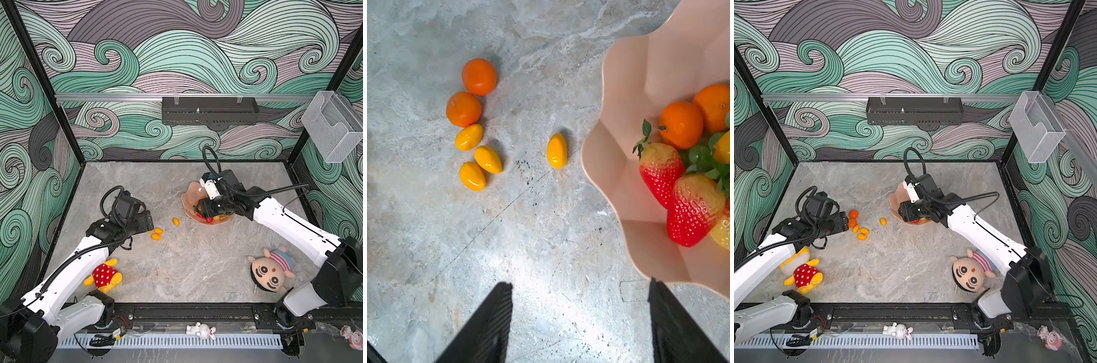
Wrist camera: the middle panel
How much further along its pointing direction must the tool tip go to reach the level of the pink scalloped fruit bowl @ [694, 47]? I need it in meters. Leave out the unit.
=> 0.200
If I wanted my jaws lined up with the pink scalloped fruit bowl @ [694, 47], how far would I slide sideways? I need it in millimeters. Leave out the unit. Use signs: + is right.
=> 116
